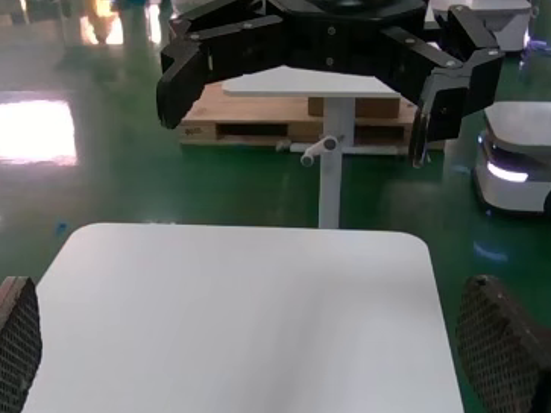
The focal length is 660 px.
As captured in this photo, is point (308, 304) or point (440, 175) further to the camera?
point (440, 175)

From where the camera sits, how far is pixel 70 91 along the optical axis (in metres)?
4.044

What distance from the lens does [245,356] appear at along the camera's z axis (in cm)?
78.8

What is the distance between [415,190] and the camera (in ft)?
9.767

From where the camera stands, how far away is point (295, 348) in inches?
31.44

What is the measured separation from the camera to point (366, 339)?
814mm

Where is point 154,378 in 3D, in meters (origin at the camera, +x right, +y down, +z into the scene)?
(-0.143, 0.203, 0.754)

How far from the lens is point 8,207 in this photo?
287.3 cm

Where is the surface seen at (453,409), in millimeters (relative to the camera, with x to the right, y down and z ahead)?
(188, 218, 718)

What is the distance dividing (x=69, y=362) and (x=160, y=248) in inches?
10.38

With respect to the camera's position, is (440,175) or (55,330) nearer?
(55,330)

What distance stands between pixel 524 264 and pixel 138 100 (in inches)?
96.20

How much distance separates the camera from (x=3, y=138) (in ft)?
11.301

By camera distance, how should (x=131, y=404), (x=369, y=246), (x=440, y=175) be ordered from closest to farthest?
(x=131, y=404), (x=369, y=246), (x=440, y=175)

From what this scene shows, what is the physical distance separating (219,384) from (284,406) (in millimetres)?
81

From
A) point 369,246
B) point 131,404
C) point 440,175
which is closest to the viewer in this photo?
point 131,404

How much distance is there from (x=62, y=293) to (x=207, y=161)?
2.522m

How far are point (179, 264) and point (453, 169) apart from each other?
2.438 meters

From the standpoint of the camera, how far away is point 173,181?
124.39 inches

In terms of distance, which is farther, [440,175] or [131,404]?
[440,175]

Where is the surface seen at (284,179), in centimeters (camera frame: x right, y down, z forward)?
(3.3, -12.5, 326.9)

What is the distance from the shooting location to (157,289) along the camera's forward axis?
0.898m

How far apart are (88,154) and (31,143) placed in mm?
351
